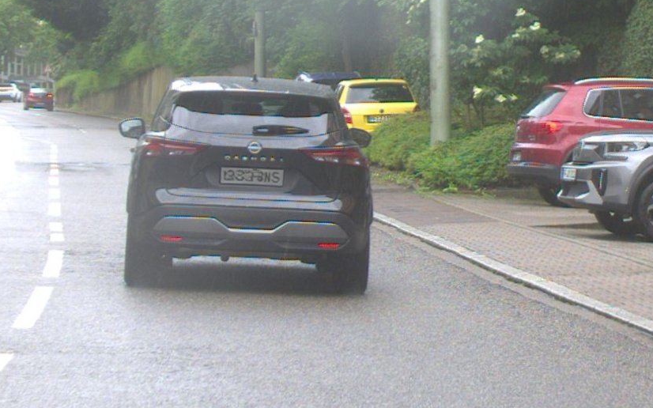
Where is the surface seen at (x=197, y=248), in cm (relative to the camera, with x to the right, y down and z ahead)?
(-91, 31, 1913)

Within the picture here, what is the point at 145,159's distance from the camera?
62.7ft

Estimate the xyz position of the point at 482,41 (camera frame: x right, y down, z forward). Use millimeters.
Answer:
(2264, -2346, 39388)

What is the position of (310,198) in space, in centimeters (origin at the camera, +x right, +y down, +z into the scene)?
(-11, -4, 1917)

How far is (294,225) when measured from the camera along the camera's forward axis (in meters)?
19.2

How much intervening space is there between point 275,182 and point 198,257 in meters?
0.78

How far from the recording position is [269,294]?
1919 cm

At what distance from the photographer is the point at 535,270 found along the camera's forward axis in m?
22.7

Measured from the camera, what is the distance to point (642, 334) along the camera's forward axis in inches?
687

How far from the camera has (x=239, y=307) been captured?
18.7 metres

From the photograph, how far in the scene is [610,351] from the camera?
16.1 metres

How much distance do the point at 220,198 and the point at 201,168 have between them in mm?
255

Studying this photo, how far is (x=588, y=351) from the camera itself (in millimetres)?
16069

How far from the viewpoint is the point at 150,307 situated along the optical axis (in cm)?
1811

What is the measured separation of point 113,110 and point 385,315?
244 centimetres
